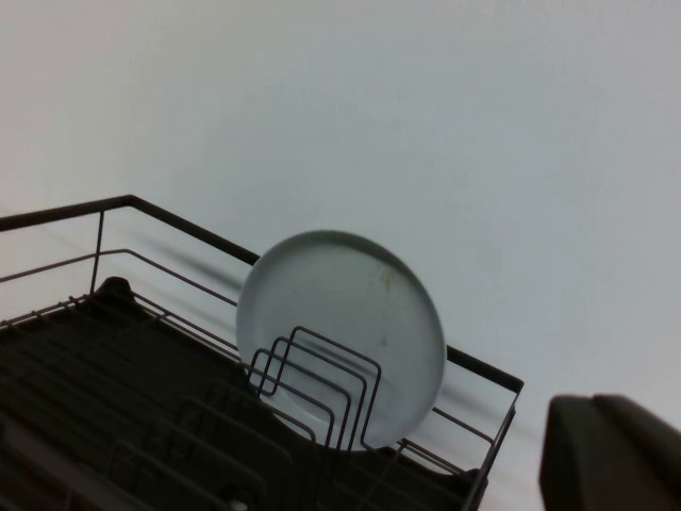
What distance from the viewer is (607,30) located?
0.49m

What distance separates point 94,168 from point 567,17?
1.715 ft

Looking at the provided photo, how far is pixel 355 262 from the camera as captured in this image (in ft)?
1.76

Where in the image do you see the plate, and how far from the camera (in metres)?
(342, 298), 0.549 metres

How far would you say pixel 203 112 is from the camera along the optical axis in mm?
658

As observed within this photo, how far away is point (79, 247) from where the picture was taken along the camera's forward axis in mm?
650

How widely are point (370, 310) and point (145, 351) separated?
212mm

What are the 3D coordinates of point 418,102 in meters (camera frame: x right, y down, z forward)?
(0.069, -0.145, 0.561)

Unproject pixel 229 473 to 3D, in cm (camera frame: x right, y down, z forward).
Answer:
(-8.2, 15.3, 48.8)

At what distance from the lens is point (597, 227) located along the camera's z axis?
20.95 inches

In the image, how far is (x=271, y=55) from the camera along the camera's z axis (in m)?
0.61

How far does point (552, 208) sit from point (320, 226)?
0.725 ft

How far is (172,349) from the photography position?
0.60 metres

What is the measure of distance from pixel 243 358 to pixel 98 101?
346 mm

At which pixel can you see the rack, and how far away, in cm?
(180,224), 65.3 cm

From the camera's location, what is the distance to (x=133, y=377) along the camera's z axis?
554 mm
